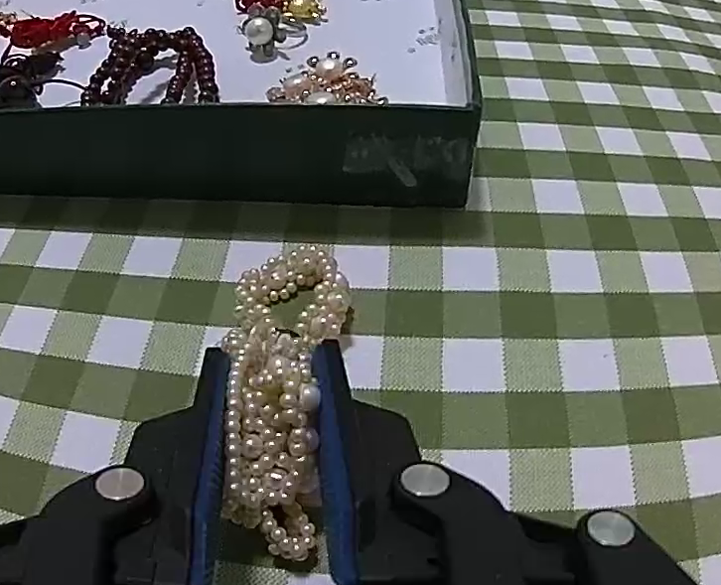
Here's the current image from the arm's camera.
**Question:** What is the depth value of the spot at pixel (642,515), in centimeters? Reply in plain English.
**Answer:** Relative to the camera, the spot at pixel (642,515) sits at a depth of 12 cm.

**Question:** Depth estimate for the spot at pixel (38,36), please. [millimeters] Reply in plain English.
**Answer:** The estimated depth of the spot at pixel (38,36) from the camera is 229 mm.

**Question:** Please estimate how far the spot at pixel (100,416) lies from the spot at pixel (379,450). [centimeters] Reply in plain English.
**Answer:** The vector from the spot at pixel (100,416) to the spot at pixel (379,450) has a length of 8 cm.

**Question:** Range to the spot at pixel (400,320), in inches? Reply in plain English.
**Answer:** In camera coordinates, the spot at pixel (400,320) has a depth of 6 in.

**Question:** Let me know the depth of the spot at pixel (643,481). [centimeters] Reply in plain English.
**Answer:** In this image, the depth of the spot at pixel (643,481) is roughly 12 cm.

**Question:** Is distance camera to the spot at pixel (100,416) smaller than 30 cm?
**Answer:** yes

